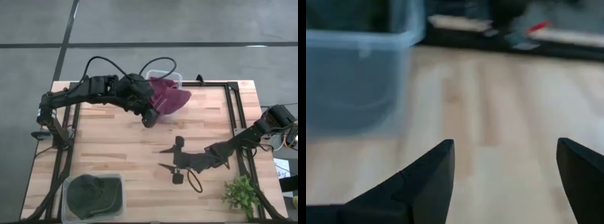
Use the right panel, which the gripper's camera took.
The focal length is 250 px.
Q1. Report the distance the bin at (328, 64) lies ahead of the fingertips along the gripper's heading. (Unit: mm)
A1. About 148 millimetres

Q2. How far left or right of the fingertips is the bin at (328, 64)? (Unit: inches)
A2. Left by 6.6 inches

